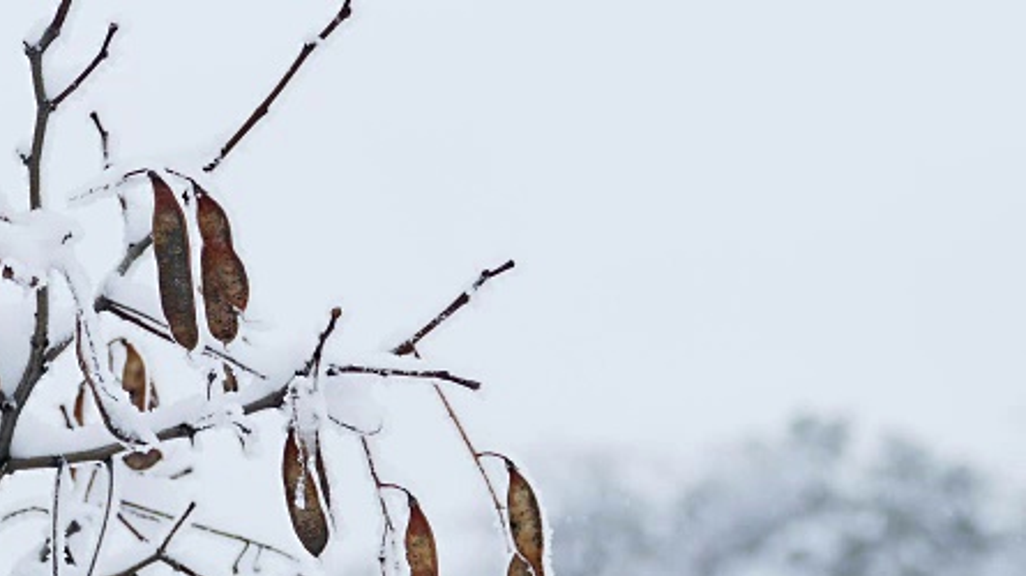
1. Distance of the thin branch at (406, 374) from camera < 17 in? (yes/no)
no
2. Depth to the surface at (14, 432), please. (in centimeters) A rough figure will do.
110
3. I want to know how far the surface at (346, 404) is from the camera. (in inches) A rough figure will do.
39
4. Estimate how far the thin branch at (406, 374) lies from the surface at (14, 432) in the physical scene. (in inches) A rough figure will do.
9
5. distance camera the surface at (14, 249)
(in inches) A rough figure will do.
36
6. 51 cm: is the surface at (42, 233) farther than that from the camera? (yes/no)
yes
